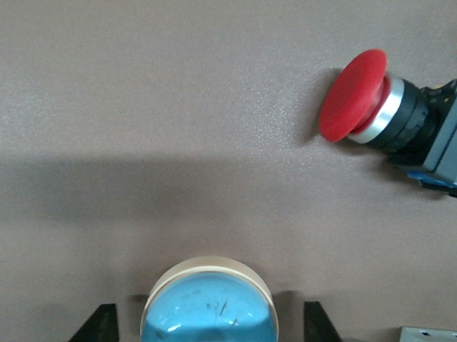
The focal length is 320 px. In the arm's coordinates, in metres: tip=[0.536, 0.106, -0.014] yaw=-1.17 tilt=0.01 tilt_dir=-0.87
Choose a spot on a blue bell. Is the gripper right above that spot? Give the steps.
Blue bell: pixel (211, 321)
Where the gripper would land: (210, 308)
Error right in the picture ~ 0.003 m
Error up in the picture ~ 0.014 m (measured parallel to the ground, though from here the point appears below the landing spot)
Picture right, in the arm's axes = (cos(yaw), sin(yaw)) = (cos(-1.17), sin(-1.17)) = (0.390, -0.921)
Picture up, in the arm's axes = (-sin(yaw), cos(yaw)) = (0.921, 0.390)
Move = error right * picture right + error up * picture up = 0.003 * (0.390, -0.921) + 0.014 * (0.921, 0.390) = (0.014, 0.003) m
Target = tip + move = (0.536, 0.106) + (0.014, 0.003) = (0.550, 0.109) m
Distance to move = sqrt(0.014**2 + 0.003**2) = 0.014 m
Lined up (within 0.02 m)? 0.014 < 0.02, so yes
